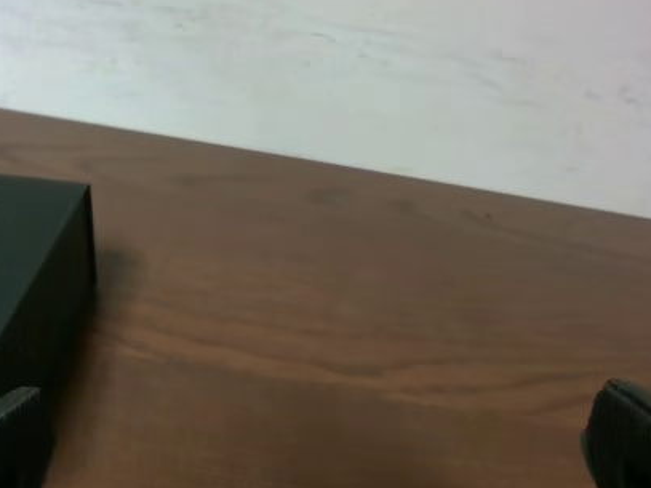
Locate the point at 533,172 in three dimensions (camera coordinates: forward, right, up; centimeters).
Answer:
(60.7, 23.7, 8.2)

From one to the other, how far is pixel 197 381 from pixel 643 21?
1.756 feet

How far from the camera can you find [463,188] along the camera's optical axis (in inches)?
24.66

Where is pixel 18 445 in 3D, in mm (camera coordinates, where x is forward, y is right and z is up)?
(79, -49, -32)

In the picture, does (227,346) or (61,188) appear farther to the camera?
(227,346)

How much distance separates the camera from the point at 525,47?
0.536 m

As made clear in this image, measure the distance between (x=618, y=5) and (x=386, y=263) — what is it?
343mm

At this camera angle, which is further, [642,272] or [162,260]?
[642,272]

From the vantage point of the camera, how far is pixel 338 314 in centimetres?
39.2

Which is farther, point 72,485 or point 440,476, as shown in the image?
point 440,476

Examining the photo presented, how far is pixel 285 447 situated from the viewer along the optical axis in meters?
0.287

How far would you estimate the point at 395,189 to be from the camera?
59.0 centimetres

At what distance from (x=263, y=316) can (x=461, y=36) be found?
355 mm

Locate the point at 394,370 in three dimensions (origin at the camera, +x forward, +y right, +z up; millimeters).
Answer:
(354, 46, -85)

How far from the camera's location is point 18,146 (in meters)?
0.518

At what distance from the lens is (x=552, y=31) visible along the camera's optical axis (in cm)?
52.8

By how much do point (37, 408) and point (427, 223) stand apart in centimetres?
47.9

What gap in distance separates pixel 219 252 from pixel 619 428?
368mm

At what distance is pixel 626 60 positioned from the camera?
1.777 ft

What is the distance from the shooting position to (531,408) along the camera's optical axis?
0.349 metres

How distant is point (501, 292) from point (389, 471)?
0.222 m

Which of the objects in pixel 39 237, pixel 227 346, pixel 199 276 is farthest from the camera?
pixel 199 276

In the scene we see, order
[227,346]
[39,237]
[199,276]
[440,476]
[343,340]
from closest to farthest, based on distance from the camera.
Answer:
[39,237] < [440,476] < [227,346] < [343,340] < [199,276]
